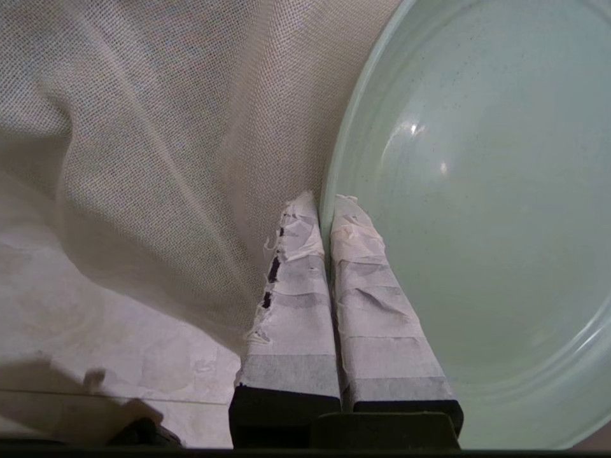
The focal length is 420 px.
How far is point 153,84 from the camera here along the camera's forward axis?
12.0 cm

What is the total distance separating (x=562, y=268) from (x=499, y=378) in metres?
0.056

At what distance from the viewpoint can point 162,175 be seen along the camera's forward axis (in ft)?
0.425

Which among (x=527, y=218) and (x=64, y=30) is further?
(x=527, y=218)

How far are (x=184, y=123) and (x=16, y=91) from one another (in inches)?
1.77

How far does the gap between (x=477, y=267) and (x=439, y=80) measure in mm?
76

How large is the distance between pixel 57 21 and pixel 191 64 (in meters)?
0.035

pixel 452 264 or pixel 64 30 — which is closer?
pixel 64 30

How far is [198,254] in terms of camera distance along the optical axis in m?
0.141

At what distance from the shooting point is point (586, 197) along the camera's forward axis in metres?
0.179

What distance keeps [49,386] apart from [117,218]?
54.7 centimetres

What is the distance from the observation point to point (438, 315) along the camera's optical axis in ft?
0.563

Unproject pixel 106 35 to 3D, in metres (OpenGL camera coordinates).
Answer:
(-0.054, 0.053, -0.109)

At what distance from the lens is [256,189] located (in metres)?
0.132

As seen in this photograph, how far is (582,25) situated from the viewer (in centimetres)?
15.4

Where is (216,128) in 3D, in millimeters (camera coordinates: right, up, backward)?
(-28, 31, -129)

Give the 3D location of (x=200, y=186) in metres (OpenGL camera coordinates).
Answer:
(-0.035, 0.014, -0.134)

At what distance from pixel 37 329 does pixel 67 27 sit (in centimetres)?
54.3

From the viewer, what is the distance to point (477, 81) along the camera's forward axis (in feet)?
0.480

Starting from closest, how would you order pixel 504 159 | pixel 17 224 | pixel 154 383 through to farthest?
pixel 504 159 → pixel 17 224 → pixel 154 383

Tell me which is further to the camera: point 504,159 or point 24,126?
point 504,159

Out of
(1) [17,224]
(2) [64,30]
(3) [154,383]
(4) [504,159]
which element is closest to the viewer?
(2) [64,30]

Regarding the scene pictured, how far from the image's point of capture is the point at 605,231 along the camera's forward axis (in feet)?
0.613
